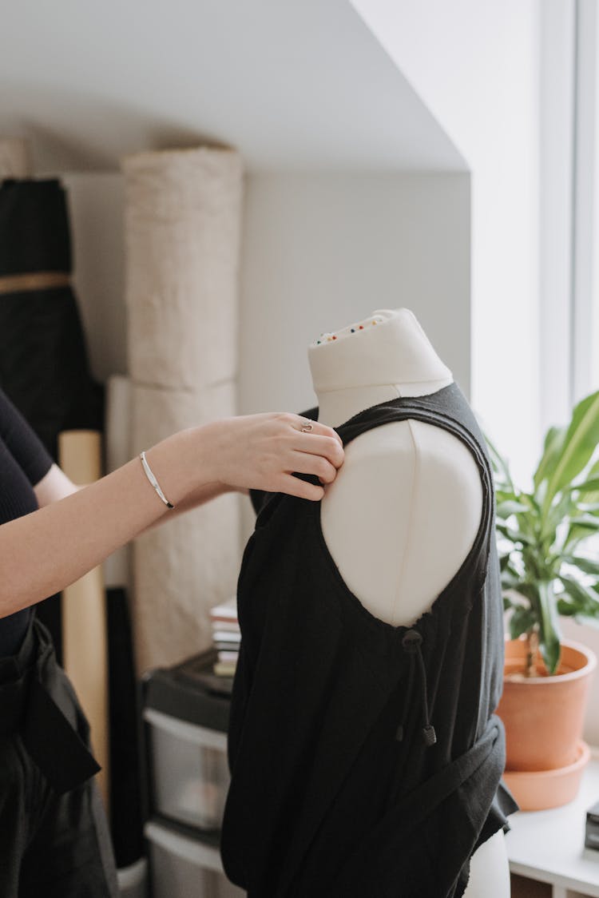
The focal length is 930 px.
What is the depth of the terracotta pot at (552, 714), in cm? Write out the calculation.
Edge pixels: (525, 640), (525, 772)
Physical size ≈ 22.5 cm
Size in pixels = 772 - 640 = 132 px
Depth = focal length * physical size / size in pixels = 930 * 22.5 / 132 = 158.5 cm
